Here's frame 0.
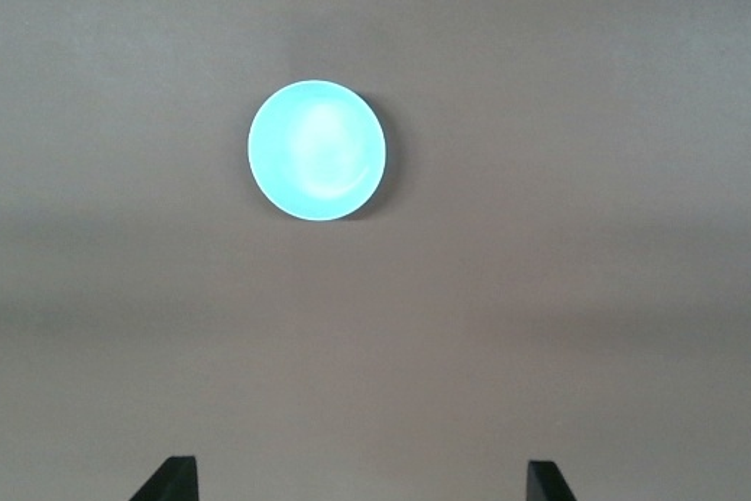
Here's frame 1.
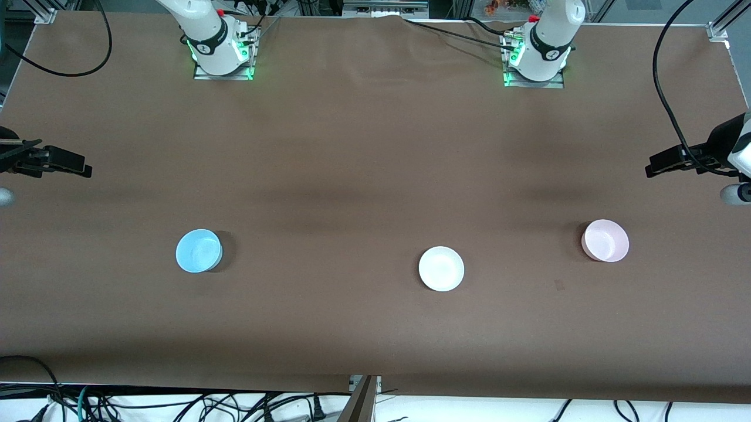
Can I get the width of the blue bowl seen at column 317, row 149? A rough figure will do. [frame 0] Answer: 0.12 meters
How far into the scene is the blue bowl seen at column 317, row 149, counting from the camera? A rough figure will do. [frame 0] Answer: 0.53 meters
